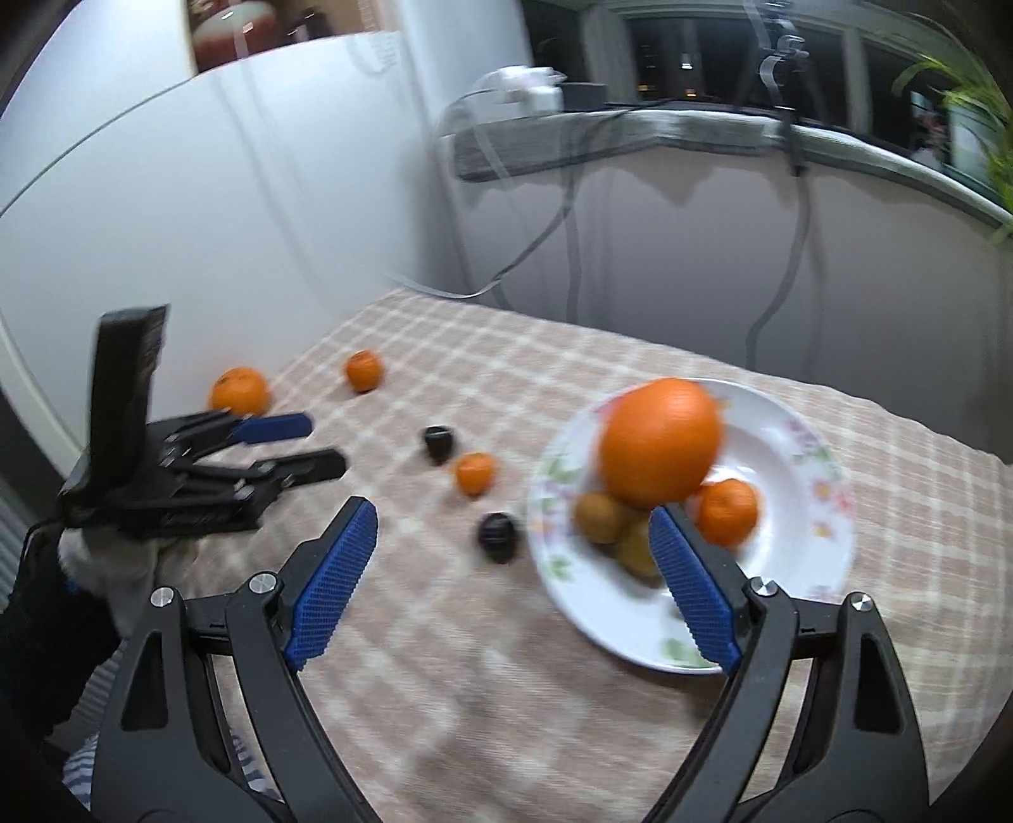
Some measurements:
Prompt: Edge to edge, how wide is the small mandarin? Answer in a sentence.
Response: I'd say 2.7 cm.

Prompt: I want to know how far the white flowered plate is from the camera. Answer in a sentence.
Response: The white flowered plate sits about 15.7 cm away.

